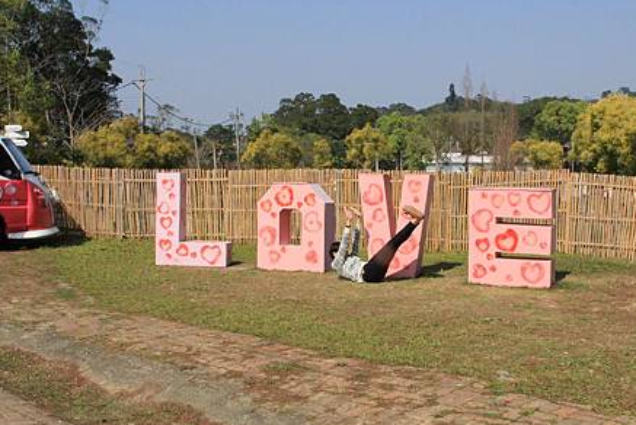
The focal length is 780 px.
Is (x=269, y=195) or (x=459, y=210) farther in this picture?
(x=459, y=210)

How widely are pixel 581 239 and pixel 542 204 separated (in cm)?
464

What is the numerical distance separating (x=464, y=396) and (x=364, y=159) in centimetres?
4862

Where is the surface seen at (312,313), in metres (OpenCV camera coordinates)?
(-0.06, 1.18, 9.13)

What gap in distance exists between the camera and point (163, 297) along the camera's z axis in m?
10.3

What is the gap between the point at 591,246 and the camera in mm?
15324

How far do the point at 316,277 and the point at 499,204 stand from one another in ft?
9.93

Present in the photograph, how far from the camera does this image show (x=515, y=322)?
8.59 m

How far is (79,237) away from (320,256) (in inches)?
298

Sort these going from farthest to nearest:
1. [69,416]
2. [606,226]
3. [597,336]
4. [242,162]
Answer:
[242,162], [606,226], [597,336], [69,416]

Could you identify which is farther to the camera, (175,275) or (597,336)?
(175,275)

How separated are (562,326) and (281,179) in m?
9.76

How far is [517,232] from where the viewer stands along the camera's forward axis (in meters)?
11.4

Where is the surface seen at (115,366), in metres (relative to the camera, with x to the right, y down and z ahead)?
(-1.80, 1.37, 7.12)

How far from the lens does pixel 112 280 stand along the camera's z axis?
1182 centimetres

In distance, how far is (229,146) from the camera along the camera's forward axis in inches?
2731

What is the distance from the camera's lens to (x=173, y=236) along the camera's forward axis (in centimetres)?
1348

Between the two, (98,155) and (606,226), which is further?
(98,155)

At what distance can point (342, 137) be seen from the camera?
79.7m

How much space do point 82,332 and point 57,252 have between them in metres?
7.27

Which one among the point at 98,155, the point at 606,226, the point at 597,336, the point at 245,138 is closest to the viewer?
the point at 597,336

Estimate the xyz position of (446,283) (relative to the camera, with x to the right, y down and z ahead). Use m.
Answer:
(1.93, 1.07, 11.71)

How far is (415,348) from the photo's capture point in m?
7.34
